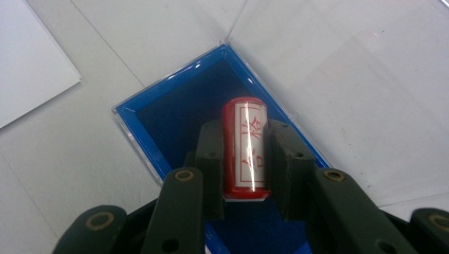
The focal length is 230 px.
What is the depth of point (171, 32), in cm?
17.1
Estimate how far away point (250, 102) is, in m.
0.096
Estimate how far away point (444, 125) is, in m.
0.170
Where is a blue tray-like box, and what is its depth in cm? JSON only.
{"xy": [164, 113], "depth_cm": 13.7}
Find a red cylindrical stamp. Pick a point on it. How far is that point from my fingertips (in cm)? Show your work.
Where the fingertips would meet: at (242, 140), depth ≈ 11.2 cm
Red cylindrical stamp: at (244, 116), depth ≈ 9.4 cm
Ahead = object depth − fingertip depth = 9.4 − 11.2 = -1.8 cm
Right of the fingertips ≈ -0.1 cm
Down from the fingertips ≈ -1.1 cm
Straight-line distance = √(ahead² + right² + down²) = √((-1.8)² + (-0.1)² + (-1.1)²) = 2.1 cm
